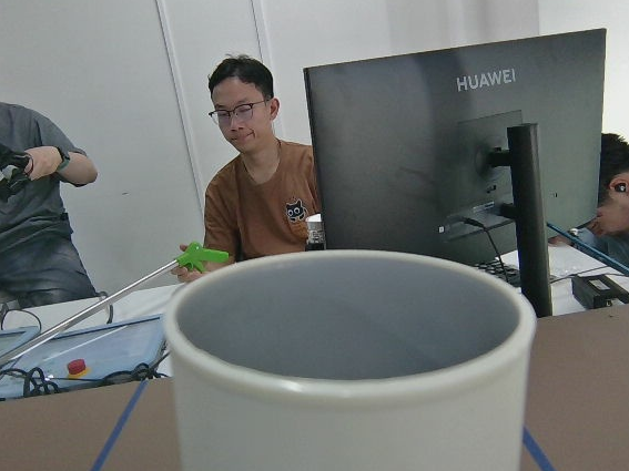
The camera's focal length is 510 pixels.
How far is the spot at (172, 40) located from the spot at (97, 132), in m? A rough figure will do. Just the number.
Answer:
0.6
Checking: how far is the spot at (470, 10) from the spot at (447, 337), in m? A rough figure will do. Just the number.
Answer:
2.3
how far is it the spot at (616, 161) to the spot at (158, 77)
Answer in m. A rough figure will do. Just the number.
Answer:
2.0
